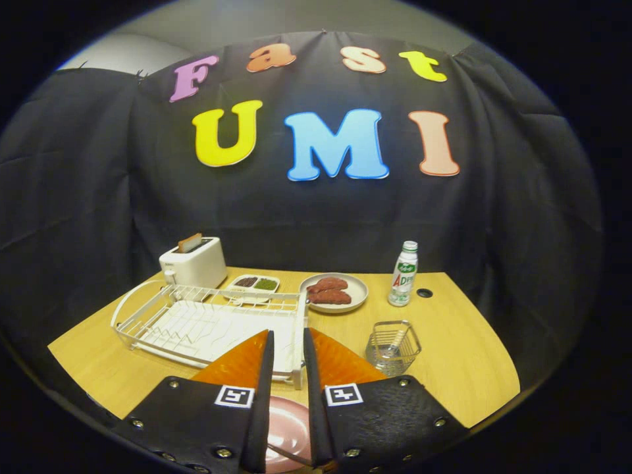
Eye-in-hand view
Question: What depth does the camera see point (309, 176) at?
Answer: Roughly 0.738 m.

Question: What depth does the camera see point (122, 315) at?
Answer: Roughly 0.420 m.

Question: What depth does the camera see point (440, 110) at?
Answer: Roughly 0.605 m.

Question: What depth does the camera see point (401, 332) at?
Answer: Roughly 0.368 m.

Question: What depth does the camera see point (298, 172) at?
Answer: Roughly 0.737 m.

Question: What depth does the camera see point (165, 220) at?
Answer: Roughly 0.807 m.

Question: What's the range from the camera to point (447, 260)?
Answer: Roughly 0.759 m.

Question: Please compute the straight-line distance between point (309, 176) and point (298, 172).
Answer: Roughly 0.042 m.

